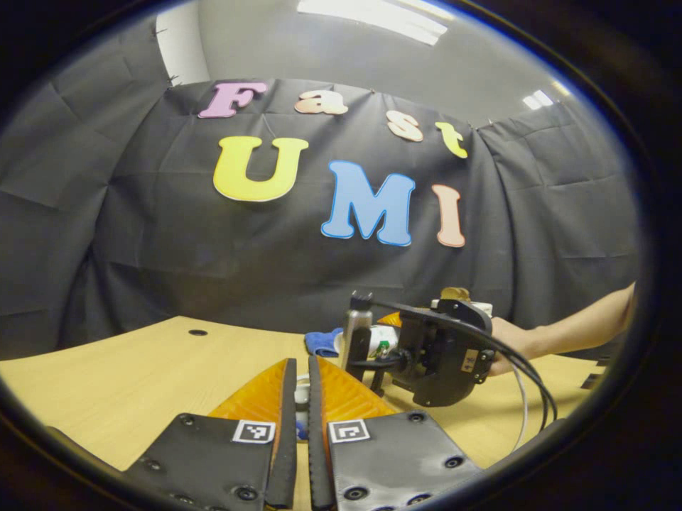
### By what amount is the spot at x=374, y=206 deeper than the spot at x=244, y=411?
Roughly 0.772 metres.

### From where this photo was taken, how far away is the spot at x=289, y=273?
0.744 metres.

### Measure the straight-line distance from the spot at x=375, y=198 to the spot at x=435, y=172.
approx 0.388 metres

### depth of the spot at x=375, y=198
Around 0.838 metres.

